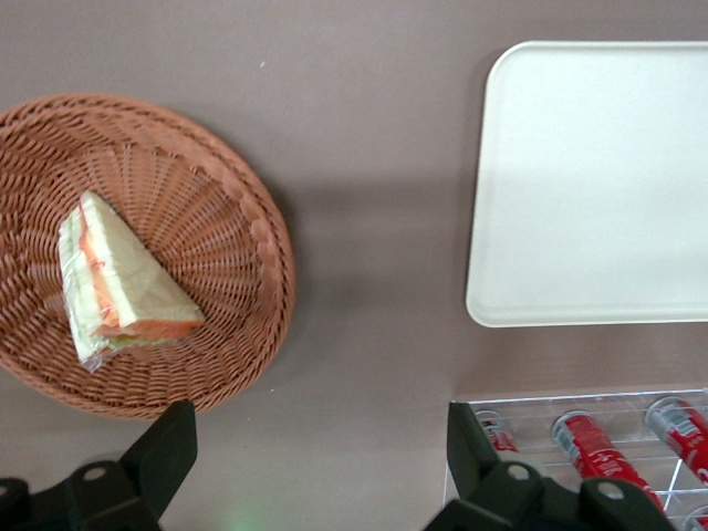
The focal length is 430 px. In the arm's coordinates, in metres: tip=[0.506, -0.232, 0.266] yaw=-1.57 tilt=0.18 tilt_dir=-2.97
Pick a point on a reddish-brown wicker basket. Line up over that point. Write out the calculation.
Reddish-brown wicker basket: pixel (259, 238)
Spot straight below the gripper: (333, 232)
Gap right in the image ≈ -0.065 m
Gap up in the image ≈ 0.003 m
Image right, in the arm's axes = (cos(yaw), sin(yaw)) = (cos(-1.57), sin(-1.57)) = (0.001, -1.000)
Image up, in the arm's axes = (-sin(yaw), cos(yaw)) = (1.000, 0.001)
Move = gap right × image right + gap up × image up = -0.065 × (0.001, -1.000) + 0.003 × (1.000, 0.001) = (0.003, 0.065) m
New position = tip + move = (0.506, -0.232) + (0.003, 0.065) = (0.509, -0.167) m
Length of the move = √(0.003² + 0.065²) = 0.065 m
Lined up before the move (within 0.02 m)? 0.065 ≥ 0.02, so no
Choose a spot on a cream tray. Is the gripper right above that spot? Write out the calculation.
Cream tray: pixel (599, 177)
Spot straight below the gripper: (333, 232)
Gap right in the image ≈ 0.251 m
Gap up in the image ≈ 0.049 m
Image right, in the arm's axes = (cos(yaw), sin(yaw)) = (cos(-1.57), sin(-1.57)) = (0.001, -1.000)
Image up, in the arm's axes = (-sin(yaw), cos(yaw)) = (1.000, 0.001)
Move = gap right × image right + gap up × image up = 0.251 × (0.001, -1.000) + 0.049 × (1.000, 0.001) = (0.049, -0.251) m
New position = tip + move = (0.506, -0.232) + (0.049, -0.251) = (0.555, -0.483) m
Length of the move = √(0.049² + (-0.251)²) = 0.256 m
Lined up (within 0.02 m)? 0.256 ≥ 0.02, so no
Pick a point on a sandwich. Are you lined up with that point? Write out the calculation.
Sandwich: pixel (121, 288)
Spot straight below the gripper: (333, 232)
Gap right in the image ≈ -0.157 m
Gap up in the image ≈ -0.013 m
Image right, in the arm's axes = (cos(yaw), sin(yaw)) = (cos(-1.57), sin(-1.57)) = (0.001, -1.000)
Image up, in the arm's axes = (-sin(yaw), cos(yaw)) = (1.000, 0.001)
Move = gap right × image right + gap up × image up = -0.157 × (0.001, -1.000) + (-0.013) × (1.000, 0.001) = (-0.013, 0.157) m
New position = tip + move = (0.506, -0.232) + (-0.013, 0.157) = (0.493, -0.075) m
Length of the move = √((-0.013)² + 0.157²) = 0.158 m
Lined up (within 0.02 m)? 0.158 ≥ 0.02, so no
